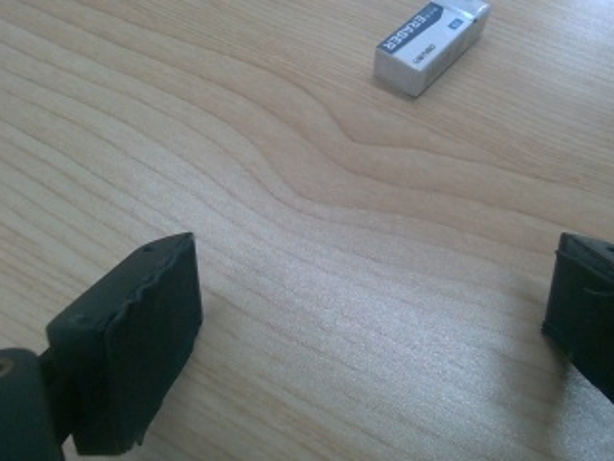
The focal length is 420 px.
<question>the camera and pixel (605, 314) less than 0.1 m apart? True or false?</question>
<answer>true</answer>
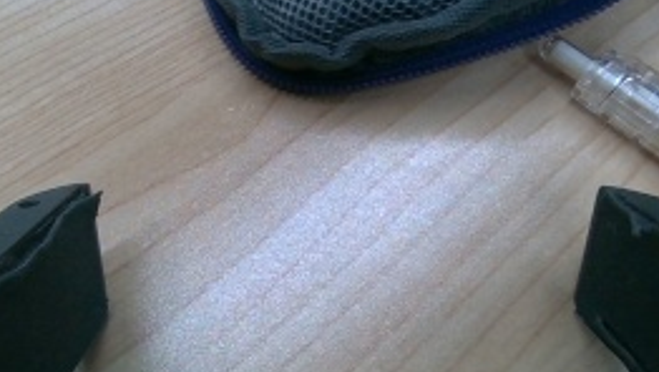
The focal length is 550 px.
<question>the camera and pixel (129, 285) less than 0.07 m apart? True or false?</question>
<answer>false</answer>
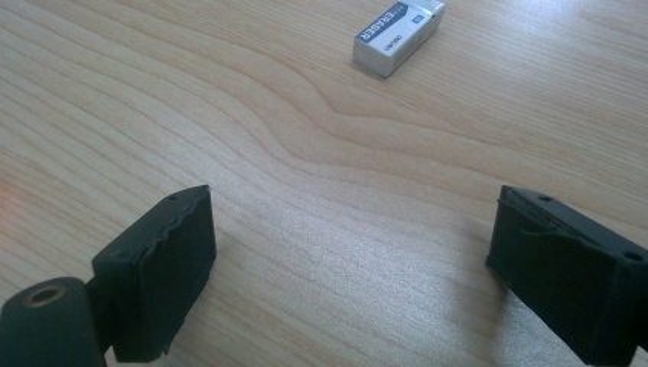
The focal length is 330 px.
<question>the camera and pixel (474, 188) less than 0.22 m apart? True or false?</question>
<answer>true</answer>
